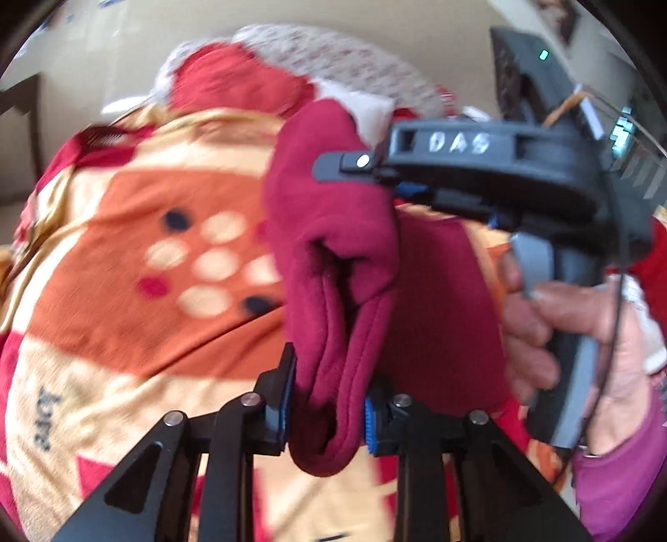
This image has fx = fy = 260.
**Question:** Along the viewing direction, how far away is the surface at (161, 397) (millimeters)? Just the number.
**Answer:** 151

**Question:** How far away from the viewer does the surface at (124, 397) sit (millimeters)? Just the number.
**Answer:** 135

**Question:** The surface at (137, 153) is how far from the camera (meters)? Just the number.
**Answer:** 0.260

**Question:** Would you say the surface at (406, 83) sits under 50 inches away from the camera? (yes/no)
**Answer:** yes

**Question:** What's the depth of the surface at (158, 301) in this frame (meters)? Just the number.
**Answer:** 0.190

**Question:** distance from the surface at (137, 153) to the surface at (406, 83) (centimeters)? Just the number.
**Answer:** 93.6

